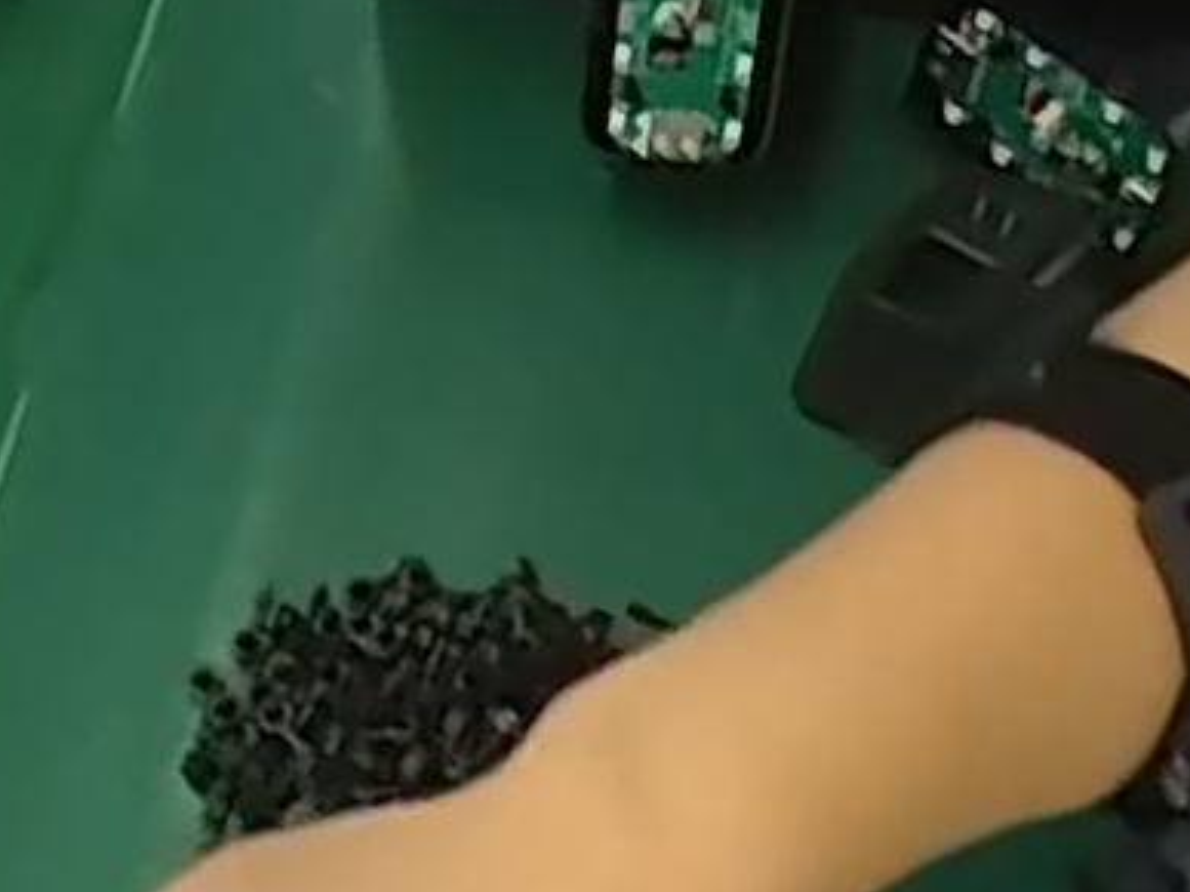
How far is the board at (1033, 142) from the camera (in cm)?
46.5
